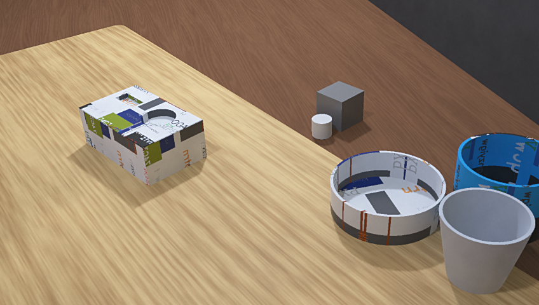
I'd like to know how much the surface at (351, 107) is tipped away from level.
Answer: Approximately 90 deg.
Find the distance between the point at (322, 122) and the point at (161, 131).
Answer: Approximately 13.9 cm.
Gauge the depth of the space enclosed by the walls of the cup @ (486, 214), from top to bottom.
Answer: Approximately 4.2 cm.
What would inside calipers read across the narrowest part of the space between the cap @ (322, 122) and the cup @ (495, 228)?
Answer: Approximately 16.6 cm.
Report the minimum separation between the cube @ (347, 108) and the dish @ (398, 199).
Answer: Approximately 7.6 cm.
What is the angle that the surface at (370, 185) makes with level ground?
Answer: Approximately 0 deg.
